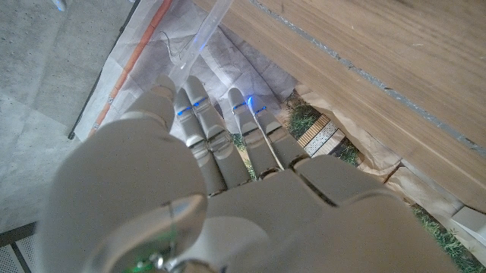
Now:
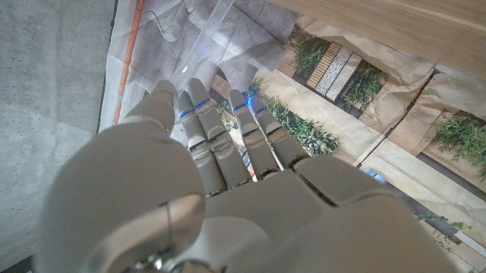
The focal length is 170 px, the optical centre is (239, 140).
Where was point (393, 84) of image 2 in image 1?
[367, 166]
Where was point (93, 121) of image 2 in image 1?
[73, 116]
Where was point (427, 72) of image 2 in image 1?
[395, 163]
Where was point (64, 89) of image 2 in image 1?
[51, 79]
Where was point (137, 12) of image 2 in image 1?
[149, 28]
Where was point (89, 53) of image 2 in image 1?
[90, 50]
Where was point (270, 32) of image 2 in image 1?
[271, 88]
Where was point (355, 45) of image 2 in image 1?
[341, 123]
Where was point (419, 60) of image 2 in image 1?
[389, 151]
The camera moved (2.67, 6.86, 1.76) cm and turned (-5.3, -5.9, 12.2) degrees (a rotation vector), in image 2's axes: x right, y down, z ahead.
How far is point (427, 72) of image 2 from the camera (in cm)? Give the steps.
Same point in image 1: (395, 163)
Lens distortion: small, but non-square pixels can throw off triangulation
Depth ≈ 40.4 cm
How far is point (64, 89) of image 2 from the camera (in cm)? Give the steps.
Same point in image 1: (51, 79)
Lens distortion: small, but non-square pixels can throw off triangulation
Depth ≈ 76.8 cm
